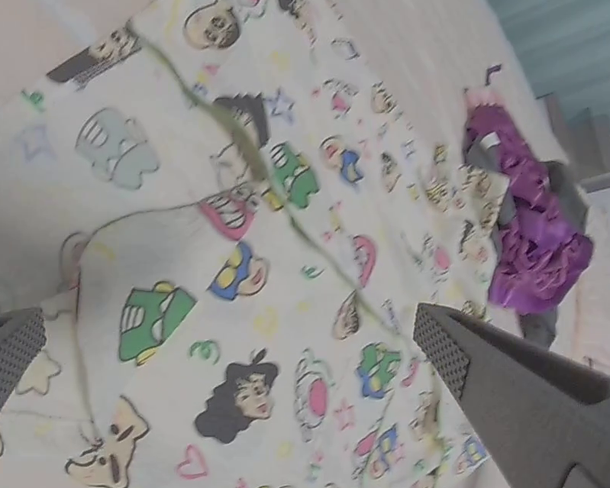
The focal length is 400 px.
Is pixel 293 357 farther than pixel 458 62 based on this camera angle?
No

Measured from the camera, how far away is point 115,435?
0.591 feet

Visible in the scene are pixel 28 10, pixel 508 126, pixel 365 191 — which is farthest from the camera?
pixel 508 126

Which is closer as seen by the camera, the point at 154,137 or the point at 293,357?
the point at 154,137

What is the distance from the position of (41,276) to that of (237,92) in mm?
166

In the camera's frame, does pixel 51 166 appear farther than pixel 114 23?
No

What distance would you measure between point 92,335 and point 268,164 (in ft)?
0.504

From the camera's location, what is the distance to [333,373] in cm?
30.8

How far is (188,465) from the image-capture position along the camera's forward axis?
21.0 cm

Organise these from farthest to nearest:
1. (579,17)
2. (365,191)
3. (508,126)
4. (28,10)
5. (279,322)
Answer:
(579,17) > (508,126) > (365,191) > (279,322) > (28,10)

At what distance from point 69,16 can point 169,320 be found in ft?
0.588

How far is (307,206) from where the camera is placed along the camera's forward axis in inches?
11.51

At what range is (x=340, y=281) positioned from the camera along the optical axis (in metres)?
0.317

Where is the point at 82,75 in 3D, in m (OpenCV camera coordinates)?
(-0.116, -0.083, 0.171)

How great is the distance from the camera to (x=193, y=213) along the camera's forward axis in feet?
0.727

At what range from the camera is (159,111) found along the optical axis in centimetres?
20.5

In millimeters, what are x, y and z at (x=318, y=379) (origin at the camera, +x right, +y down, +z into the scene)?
(11, 98, 296)

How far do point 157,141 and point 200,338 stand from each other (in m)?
0.113

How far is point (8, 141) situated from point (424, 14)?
640mm

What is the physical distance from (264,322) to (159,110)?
0.484 ft

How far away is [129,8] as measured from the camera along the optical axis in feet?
0.649

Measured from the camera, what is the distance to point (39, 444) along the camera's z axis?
0.501 ft

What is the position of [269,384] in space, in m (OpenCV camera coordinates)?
(-0.021, 0.091, 0.260)
